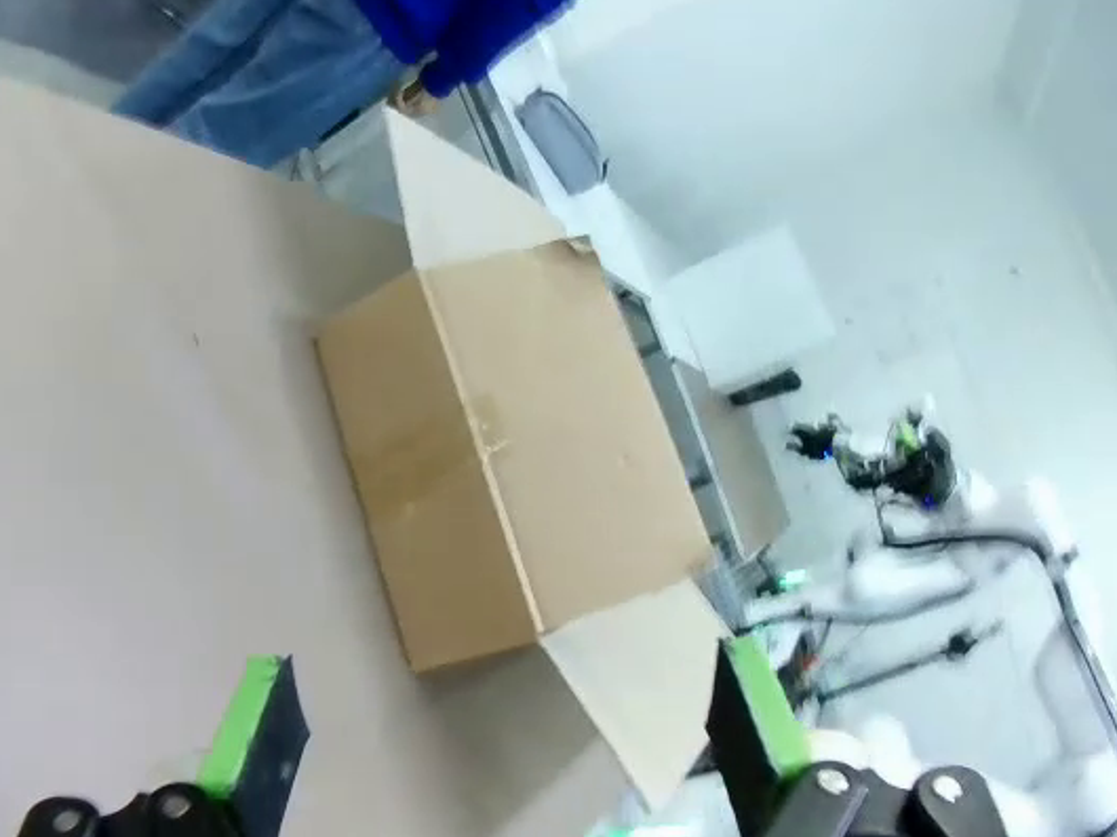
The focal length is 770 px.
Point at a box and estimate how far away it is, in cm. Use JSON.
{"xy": [521, 481], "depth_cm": 46.5}
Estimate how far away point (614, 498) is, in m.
0.471
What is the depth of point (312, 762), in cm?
38.7
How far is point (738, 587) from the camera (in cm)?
192.5
